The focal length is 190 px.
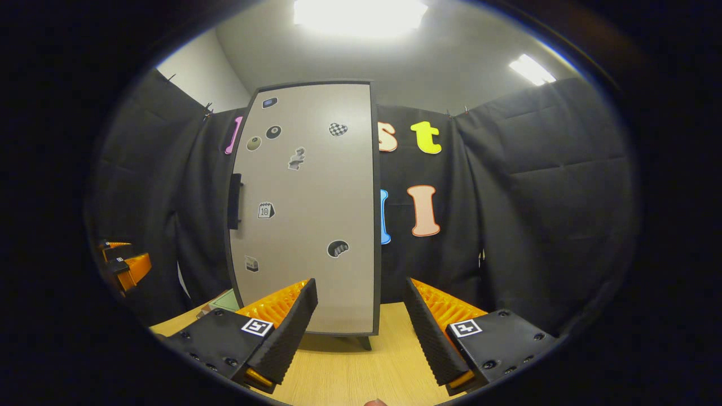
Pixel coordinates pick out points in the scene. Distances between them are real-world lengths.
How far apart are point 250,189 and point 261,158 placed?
0.088 meters

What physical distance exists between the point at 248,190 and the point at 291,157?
13.8cm

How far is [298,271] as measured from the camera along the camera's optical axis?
369mm

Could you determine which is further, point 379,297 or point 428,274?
point 428,274

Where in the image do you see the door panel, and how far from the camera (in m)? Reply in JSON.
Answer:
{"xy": [308, 208], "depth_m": 0.380}

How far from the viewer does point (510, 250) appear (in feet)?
2.203

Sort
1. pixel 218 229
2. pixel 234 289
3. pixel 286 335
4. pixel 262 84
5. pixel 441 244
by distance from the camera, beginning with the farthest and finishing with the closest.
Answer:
pixel 262 84
pixel 441 244
pixel 218 229
pixel 234 289
pixel 286 335

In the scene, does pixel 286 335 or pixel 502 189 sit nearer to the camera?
pixel 286 335

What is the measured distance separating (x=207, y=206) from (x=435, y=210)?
1.313 meters

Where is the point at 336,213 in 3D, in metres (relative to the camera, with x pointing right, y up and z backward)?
(-0.055, -0.016, -0.384)

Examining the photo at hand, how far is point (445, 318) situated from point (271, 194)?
40.6 cm

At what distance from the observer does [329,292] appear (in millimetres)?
373

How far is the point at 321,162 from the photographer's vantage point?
15.31 inches

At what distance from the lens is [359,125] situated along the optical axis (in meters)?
0.401

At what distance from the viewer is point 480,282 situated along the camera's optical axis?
78.4cm

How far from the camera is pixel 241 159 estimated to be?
0.373 metres

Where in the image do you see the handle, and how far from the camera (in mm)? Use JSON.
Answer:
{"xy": [233, 201], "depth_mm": 333}

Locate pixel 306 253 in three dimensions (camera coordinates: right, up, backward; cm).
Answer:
(-12.3, -11.5, -37.4)

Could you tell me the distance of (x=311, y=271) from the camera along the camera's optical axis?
1.221 feet
